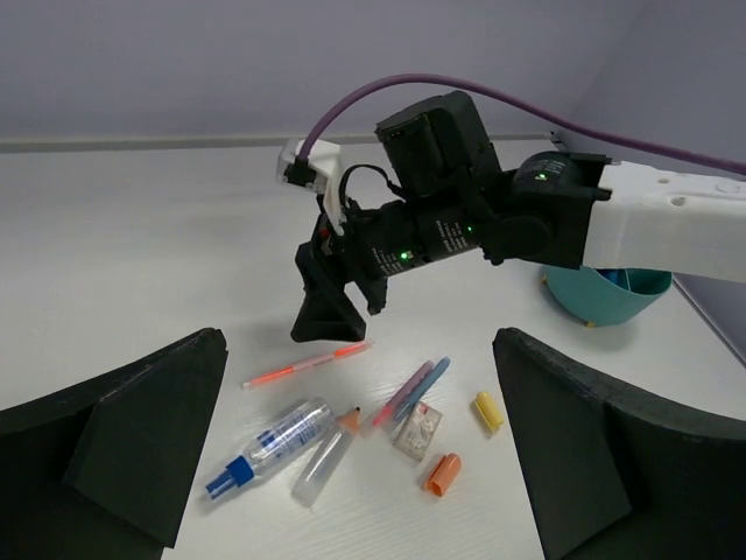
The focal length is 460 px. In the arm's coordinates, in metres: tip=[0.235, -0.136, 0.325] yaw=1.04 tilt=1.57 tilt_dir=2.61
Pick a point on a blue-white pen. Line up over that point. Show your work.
Blue-white pen: pixel (441, 366)
Spot straight below the gripper: (278, 532)
Gap right in the picture ≈ 0.161 m
Gap up in the picture ≈ 0.178 m
Picture right, in the arm's axes = (cos(yaw), sin(yaw)) = (cos(1.04), sin(1.04)) = (0.506, 0.862)
Picture up, in the arm's axes = (-sin(yaw), cos(yaw)) = (-0.862, 0.506)
Move = gap right × picture right + gap up × picture up = 0.161 × (0.506, 0.862) + 0.178 × (-0.862, 0.506) = (-0.072, 0.229) m
Target = tip + move = (0.235, -0.136) + (-0.072, 0.229) = (0.163, 0.093) m
Length of the move = √((-0.072)² + 0.229²) = 0.240 m
Already lined up (within 0.02 m)? 0.240 ≥ 0.02, so no
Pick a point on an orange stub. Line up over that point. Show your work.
Orange stub: pixel (447, 469)
Spot straight below the gripper: (278, 532)
Gap right in the picture ≈ 0.153 m
Gap up in the picture ≈ 0.060 m
Picture right, in the arm's axes = (cos(yaw), sin(yaw)) = (cos(1.04), sin(1.04)) = (0.506, 0.862)
Picture up, in the arm's axes = (-sin(yaw), cos(yaw)) = (-0.862, 0.506)
Move = gap right × picture right + gap up × picture up = 0.153 × (0.506, 0.862) + 0.060 × (-0.862, 0.506) = (0.026, 0.162) m
Target = tip + move = (0.235, -0.136) + (0.026, 0.162) = (0.261, 0.026) m
Length of the move = √(0.026² + 0.162²) = 0.164 m
Already lined up (within 0.02 m)? 0.164 ≥ 0.02, so no
